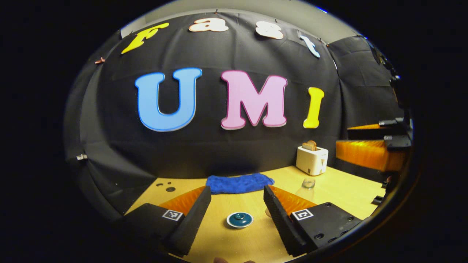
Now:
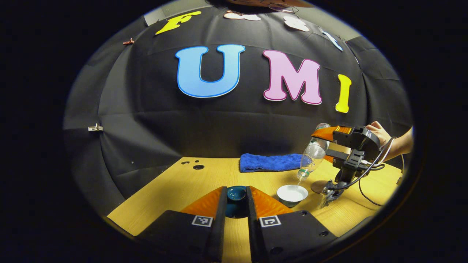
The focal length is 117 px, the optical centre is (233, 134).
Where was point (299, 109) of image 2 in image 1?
[260, 132]
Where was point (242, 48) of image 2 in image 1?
[199, 72]
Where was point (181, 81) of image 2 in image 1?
[141, 113]
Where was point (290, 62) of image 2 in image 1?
[251, 83]
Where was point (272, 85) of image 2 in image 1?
[230, 113]
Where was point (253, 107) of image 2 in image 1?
[211, 136]
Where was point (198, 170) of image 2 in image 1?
[170, 192]
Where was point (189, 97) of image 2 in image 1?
[152, 130]
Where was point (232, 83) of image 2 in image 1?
[188, 114]
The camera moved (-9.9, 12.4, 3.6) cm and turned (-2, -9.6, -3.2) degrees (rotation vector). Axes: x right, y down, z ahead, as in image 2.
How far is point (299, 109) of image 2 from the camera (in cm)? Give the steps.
Match in image 1: (260, 132)
Lens distortion: too large to triangulate
Depth by eye ~ 50.3 cm
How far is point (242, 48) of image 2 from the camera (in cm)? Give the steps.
Match in image 1: (199, 72)
Lens distortion: too large to triangulate
Depth by eye ~ 41.0 cm
